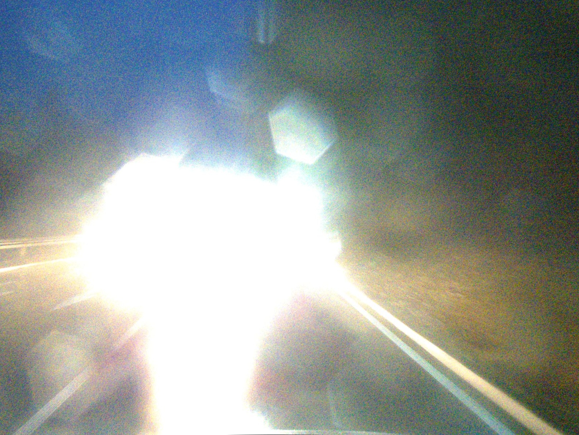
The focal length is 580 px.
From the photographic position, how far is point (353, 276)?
15.0 metres

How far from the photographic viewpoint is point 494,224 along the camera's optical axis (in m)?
12.1

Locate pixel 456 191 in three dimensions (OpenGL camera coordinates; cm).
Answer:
(454, 67, -1605)

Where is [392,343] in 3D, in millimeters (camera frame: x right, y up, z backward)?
(1345, -1558, -7673)

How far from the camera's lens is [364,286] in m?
12.7

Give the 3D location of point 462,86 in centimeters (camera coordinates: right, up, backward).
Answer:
(541, 391, -1841)

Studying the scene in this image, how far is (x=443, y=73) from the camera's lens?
1748cm

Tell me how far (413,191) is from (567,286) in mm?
13078

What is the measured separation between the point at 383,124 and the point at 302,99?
4.92m

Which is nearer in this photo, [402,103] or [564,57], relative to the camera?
[564,57]

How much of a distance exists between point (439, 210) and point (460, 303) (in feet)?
20.2

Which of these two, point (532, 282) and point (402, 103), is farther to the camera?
point (402, 103)

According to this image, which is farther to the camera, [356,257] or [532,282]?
[356,257]

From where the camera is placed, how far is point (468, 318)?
28.1 feet

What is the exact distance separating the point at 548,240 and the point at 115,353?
674cm

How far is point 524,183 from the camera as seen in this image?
12543mm

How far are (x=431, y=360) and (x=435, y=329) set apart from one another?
1.51 m

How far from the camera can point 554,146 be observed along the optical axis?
545 inches

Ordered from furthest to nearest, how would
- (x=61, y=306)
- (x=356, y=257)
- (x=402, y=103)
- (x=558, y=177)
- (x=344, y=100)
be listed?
(x=344, y=100) → (x=402, y=103) → (x=356, y=257) → (x=558, y=177) → (x=61, y=306)

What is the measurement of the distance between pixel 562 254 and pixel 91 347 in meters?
6.53

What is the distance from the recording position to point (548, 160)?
1221cm

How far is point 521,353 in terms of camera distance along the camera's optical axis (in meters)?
6.39

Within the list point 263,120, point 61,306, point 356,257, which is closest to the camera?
point 61,306
